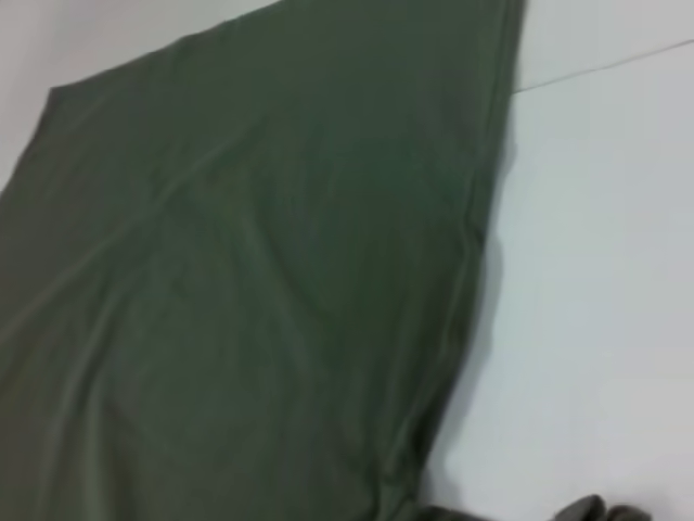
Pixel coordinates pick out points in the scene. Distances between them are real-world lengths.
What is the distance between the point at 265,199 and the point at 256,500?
0.204m

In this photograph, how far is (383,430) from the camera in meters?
0.292

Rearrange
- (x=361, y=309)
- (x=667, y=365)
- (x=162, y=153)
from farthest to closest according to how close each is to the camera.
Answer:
(x=162, y=153), (x=361, y=309), (x=667, y=365)

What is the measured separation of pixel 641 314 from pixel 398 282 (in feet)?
0.381

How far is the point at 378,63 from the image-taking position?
1.518ft

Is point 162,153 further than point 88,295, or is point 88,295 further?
point 162,153

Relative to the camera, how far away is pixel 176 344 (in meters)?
0.398

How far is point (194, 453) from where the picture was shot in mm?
341

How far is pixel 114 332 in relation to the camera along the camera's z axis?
0.436 m

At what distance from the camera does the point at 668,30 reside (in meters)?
0.348

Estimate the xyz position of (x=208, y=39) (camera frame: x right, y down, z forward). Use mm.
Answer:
(-136, -211, 624)

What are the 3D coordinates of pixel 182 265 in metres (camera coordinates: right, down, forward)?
(-0.114, 0.001, 0.442)

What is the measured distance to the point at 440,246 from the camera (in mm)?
338

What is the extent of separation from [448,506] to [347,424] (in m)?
0.061

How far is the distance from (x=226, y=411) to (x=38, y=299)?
9.52 inches

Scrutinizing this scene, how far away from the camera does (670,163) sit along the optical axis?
0.303 m

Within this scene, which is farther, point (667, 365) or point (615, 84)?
point (615, 84)

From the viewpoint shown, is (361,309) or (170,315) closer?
(361,309)

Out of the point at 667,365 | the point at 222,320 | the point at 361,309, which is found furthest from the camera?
the point at 222,320

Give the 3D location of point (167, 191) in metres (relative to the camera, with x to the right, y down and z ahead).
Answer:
(-0.142, -0.055, 0.506)

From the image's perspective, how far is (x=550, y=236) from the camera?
1.027 ft

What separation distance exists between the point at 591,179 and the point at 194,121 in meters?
0.345

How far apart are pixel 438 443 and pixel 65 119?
56.7 cm
